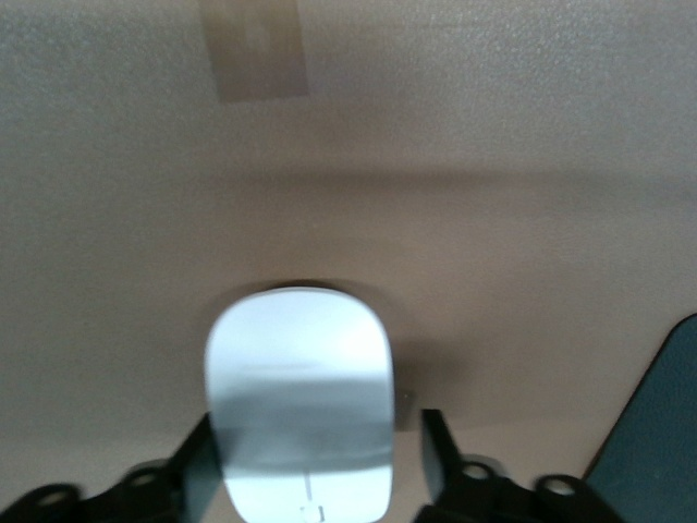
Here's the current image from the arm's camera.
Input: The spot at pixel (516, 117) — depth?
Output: 11.8 cm.
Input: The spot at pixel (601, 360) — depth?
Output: 15.7 cm.
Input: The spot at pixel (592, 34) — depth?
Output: 11.0 cm.
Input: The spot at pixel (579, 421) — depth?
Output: 17.0 cm.
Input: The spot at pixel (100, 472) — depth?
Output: 17.2 cm.
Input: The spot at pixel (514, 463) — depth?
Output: 17.9 cm.
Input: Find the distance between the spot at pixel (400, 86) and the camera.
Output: 11.3 cm.
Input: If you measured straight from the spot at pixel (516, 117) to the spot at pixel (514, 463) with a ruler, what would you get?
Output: 14.3 cm.
